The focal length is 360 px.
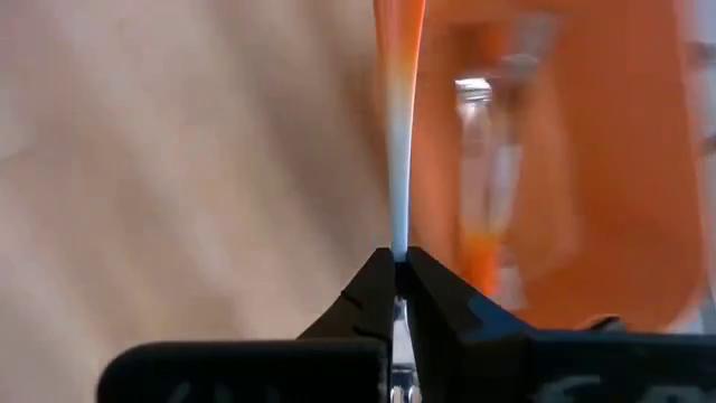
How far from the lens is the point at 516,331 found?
0.06 metres

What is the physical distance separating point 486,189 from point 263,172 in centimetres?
13.5

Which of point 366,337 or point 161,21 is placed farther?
point 161,21

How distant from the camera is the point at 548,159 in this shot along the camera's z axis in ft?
0.77

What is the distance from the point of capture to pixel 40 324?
0.564 ft

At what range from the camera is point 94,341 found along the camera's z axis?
180 mm

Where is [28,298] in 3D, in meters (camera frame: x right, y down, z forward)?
(-0.158, 0.045, 0.169)

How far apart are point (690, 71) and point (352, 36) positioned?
164 mm

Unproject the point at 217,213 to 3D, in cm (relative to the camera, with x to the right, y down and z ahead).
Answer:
(-7.6, 0.5, 18.7)

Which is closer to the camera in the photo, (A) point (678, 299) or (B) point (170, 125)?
(B) point (170, 125)

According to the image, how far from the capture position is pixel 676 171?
7.45 inches

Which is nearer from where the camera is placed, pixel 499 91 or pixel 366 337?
pixel 366 337

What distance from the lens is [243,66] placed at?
0.589 feet

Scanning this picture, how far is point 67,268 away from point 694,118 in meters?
0.31

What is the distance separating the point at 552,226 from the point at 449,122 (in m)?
0.10

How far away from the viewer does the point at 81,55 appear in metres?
0.16

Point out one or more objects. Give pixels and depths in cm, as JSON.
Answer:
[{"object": "orange-red bin", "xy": [582, 168], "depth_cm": 23.1}]

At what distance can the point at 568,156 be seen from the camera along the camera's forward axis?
9.18 inches
